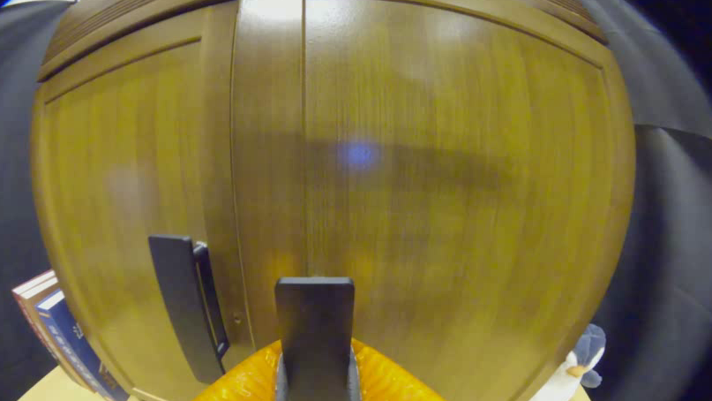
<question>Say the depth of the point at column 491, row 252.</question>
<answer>16.9 cm from the camera.</answer>
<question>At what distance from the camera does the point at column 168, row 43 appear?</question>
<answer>The depth is 13.1 cm.</answer>
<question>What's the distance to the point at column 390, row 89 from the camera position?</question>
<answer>Looks like 14.8 cm.</answer>
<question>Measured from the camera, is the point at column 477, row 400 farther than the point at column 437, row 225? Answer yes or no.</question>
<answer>yes</answer>
